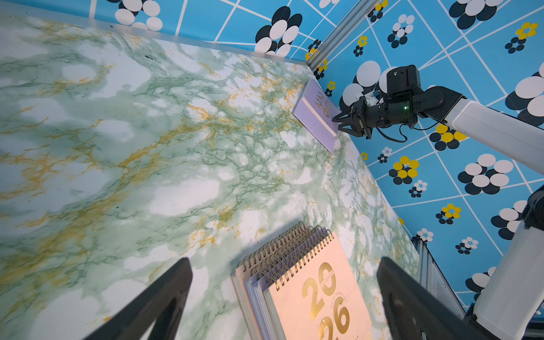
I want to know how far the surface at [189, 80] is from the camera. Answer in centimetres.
32.4 centimetres from the camera.
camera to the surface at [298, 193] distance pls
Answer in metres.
Around 0.381 metres.
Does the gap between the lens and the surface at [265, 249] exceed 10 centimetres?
yes
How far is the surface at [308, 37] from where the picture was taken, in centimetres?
The camera is 62.6 centimetres from the surface at [308, 37].
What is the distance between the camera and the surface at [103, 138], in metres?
The depth is 0.212 metres.
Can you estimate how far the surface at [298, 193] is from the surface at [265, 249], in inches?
It's about 5.4 inches.
